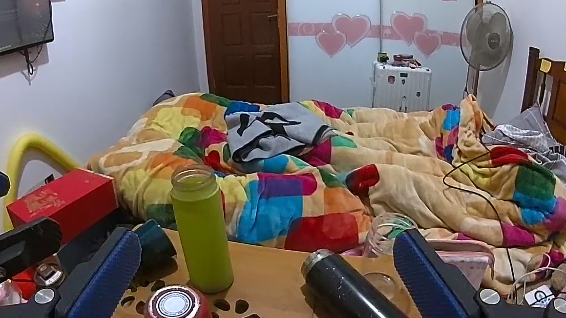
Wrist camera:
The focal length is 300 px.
the lime green bottle near (196, 197) physical width ... 60 mm
the lime green bottle near (196, 197) to the colourful quilt near (516, 192) dist ... 769 mm
camera range to the lime green bottle near (196, 197) ... 337 mm
